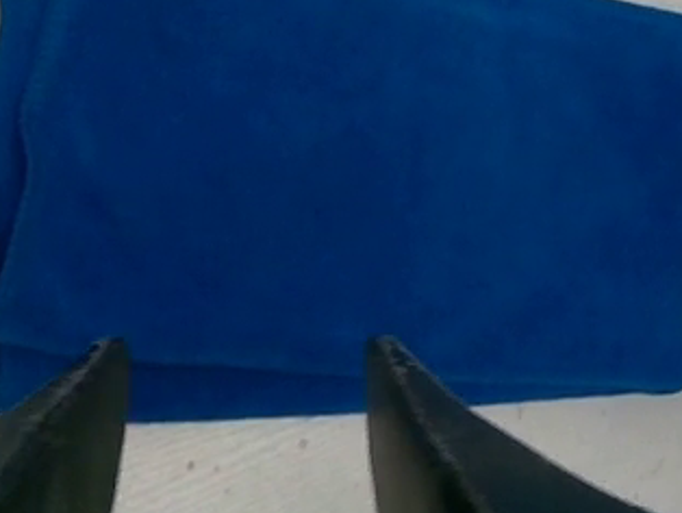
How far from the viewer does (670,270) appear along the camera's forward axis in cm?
37.3

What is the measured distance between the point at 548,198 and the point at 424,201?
0.199 ft

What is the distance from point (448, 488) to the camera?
8.5 centimetres

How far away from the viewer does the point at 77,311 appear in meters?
0.26

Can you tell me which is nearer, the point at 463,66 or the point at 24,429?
the point at 24,429

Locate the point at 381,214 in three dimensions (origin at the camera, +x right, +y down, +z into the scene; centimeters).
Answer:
(1.4, -1.6, 31.0)

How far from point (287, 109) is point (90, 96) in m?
0.07

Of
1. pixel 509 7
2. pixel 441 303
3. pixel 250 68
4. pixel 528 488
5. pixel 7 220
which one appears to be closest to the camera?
pixel 528 488

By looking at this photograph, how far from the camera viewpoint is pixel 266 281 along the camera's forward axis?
0.938 feet

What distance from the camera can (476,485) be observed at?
85 millimetres

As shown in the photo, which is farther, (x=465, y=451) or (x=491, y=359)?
(x=491, y=359)

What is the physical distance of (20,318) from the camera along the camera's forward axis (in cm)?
24.7

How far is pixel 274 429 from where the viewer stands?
30.0cm

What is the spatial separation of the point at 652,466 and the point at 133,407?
0.787ft

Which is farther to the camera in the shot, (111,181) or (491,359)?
(491,359)

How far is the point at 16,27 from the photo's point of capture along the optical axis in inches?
9.89

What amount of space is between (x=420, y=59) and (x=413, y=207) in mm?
57

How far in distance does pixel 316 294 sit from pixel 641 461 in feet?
0.60

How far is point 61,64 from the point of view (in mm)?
255

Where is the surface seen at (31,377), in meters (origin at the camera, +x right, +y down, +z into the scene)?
(-0.092, 0.036, 0.248)

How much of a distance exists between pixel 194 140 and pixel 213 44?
0.03 metres

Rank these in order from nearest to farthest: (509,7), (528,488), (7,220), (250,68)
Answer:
1. (528,488)
2. (7,220)
3. (250,68)
4. (509,7)

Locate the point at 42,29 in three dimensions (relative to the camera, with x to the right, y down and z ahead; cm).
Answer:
(-9.2, -7.0, 25.3)
